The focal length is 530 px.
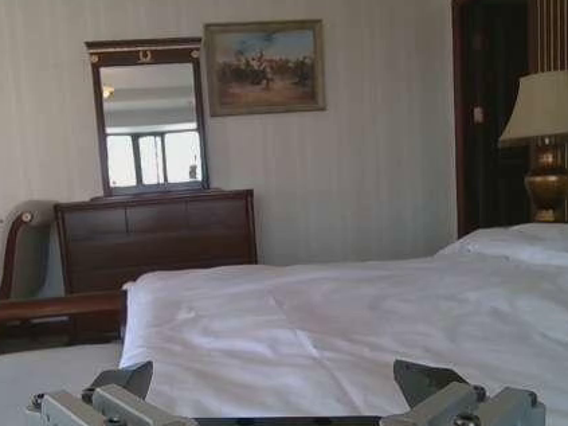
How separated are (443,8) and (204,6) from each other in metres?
1.686

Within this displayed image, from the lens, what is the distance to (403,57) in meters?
3.868

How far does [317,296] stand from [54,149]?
279.1 centimetres

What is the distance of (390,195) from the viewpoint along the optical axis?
3868 mm

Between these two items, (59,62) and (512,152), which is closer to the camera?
(59,62)

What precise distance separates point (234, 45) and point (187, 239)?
1.398 meters

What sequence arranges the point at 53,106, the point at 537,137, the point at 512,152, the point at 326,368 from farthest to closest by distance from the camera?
the point at 512,152
the point at 53,106
the point at 537,137
the point at 326,368

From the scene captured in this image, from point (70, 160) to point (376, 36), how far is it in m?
2.258

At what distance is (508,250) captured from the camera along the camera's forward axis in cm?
166.5

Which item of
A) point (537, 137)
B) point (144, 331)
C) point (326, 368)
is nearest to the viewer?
point (326, 368)

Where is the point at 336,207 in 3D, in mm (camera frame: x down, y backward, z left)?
(-33, -3789, -365)

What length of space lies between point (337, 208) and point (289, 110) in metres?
0.759

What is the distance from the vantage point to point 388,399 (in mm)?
596

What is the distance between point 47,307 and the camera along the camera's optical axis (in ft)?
5.043

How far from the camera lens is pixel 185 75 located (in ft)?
11.536

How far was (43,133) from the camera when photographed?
3.378m

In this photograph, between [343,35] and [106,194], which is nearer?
[106,194]

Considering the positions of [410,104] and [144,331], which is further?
[410,104]

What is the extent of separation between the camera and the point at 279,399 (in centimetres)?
62.1

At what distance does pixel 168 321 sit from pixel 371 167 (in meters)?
2.942

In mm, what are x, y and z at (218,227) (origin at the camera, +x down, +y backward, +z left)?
(90, -3135, 393)

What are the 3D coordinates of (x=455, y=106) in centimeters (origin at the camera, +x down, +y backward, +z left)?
(-74.0, -386.9, -120.1)

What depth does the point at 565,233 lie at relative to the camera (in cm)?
179.3
